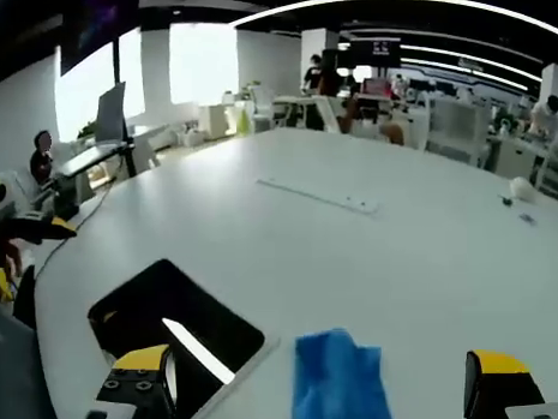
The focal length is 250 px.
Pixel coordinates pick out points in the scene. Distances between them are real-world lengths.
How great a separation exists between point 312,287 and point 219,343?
132mm

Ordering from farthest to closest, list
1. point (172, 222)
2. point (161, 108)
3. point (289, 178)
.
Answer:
1. point (161, 108)
2. point (289, 178)
3. point (172, 222)

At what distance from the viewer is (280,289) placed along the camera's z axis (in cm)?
29.6

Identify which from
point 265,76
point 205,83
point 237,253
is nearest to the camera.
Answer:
point 237,253

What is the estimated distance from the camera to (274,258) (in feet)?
1.153

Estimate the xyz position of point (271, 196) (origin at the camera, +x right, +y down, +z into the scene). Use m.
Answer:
(-0.015, -0.028, 0.535)

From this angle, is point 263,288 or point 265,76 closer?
point 263,288

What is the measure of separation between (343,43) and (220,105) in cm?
410.4

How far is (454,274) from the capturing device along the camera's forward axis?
0.941 feet

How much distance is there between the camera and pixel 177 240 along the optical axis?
41.0cm

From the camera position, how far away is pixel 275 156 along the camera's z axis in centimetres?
79.5

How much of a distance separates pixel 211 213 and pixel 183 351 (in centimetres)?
30.2

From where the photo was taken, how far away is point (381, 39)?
2.215 meters

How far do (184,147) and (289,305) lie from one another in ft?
16.449

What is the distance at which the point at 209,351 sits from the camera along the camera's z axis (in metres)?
0.220

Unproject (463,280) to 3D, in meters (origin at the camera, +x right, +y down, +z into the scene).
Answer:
(0.256, 0.093, 0.274)

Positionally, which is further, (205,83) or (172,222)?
(205,83)

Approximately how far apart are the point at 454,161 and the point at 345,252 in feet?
2.433

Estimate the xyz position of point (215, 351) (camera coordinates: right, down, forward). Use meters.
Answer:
(-0.068, 0.139, 0.220)

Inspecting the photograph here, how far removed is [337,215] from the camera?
1.465ft

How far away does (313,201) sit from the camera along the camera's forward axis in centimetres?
50.4

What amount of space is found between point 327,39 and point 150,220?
678.8 cm

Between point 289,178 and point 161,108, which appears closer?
point 289,178
